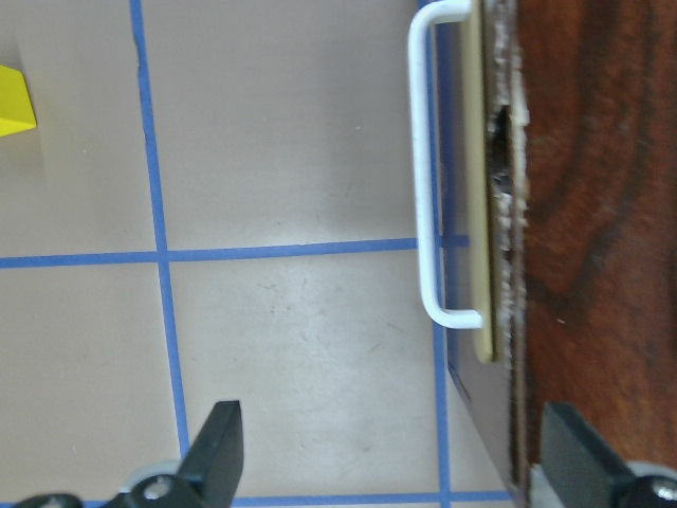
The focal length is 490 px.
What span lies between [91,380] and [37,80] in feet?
0.890

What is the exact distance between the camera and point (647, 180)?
208 millimetres

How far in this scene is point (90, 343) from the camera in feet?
1.484

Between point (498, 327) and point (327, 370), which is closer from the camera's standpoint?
point (498, 327)

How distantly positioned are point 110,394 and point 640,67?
47.3 cm

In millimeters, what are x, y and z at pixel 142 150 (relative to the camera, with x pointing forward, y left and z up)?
(427, 173, 91)

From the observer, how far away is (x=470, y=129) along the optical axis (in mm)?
253

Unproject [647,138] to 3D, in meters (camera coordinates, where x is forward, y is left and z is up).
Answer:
(0.206, -0.129, 0.050)

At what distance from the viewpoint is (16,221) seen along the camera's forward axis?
44.0cm

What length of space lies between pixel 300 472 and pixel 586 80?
1.312ft

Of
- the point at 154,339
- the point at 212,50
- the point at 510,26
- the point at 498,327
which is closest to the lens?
the point at 510,26

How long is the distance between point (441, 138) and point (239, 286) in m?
0.215

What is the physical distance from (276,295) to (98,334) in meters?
0.170

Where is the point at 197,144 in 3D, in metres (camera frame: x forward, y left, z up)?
(0.423, 0.124, 0.096)

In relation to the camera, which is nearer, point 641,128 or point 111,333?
point 641,128

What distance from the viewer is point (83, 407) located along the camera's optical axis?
1.512 feet

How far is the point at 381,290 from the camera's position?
433 mm

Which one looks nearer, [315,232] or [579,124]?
[579,124]

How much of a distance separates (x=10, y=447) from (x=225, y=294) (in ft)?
0.863

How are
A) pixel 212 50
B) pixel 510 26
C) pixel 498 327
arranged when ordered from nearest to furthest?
pixel 510 26 → pixel 498 327 → pixel 212 50

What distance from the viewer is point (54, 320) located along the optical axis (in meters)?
0.451

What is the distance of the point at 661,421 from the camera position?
223mm

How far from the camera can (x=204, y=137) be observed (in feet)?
1.385
